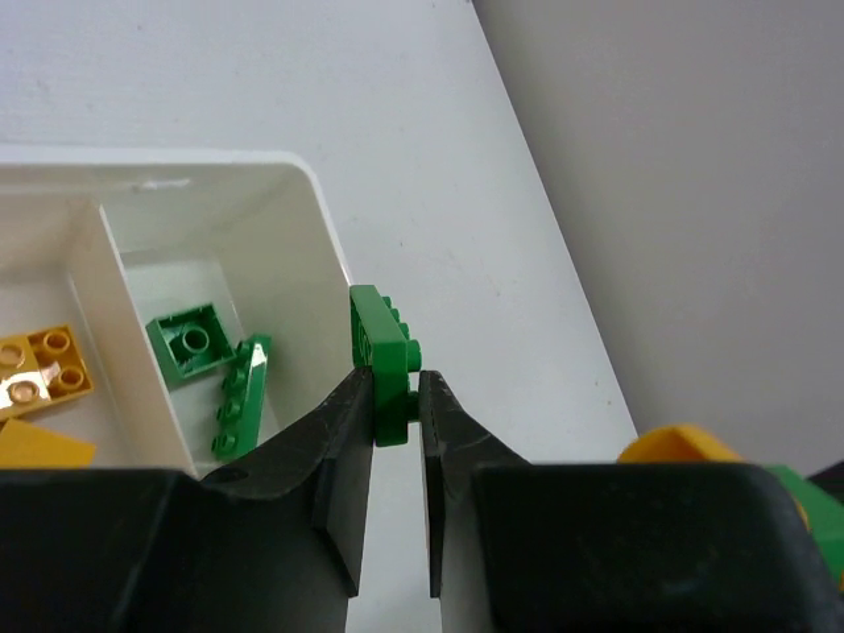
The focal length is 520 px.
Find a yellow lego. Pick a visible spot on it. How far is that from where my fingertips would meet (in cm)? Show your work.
Where the fingertips would meet: at (404, 380), depth ≈ 14.9 cm
Yellow lego: at (42, 365), depth ≈ 20.9 cm
Ahead = object depth − fingertip depth = 20.9 − 14.9 = 6.0 cm
Right of the fingertips ≈ -15.0 cm
Down from the fingertips ≈ 0.1 cm
Straight-line distance = √(ahead² + right² + down²) = √(6.0² + (-15.0)² + 0.1²) = 16.2 cm
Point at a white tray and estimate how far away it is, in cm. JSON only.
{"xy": [92, 263], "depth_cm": 21.3}
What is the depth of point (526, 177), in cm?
60.2
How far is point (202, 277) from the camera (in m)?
0.288
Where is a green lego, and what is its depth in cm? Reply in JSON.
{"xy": [383, 343], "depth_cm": 13.9}
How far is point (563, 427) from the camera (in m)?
0.511
